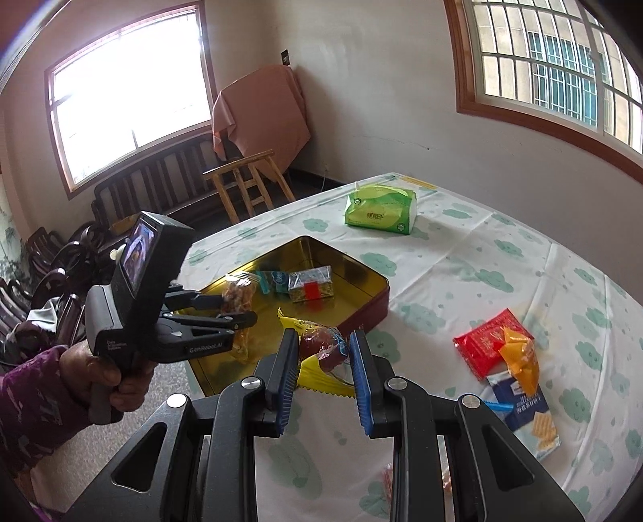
**Question:** Please tell me the depth of the spot at pixel (196, 137) as seen from the camera. Use m.
**Answer:** 2.132m

**Question:** Less than 3m between the lens and the spot at pixel (336, 172)?
**Answer:** yes

**Question:** Between the spot at pixel (330, 241) and the spot at pixel (511, 280), what's the distance (m)?
**Answer:** 0.333m

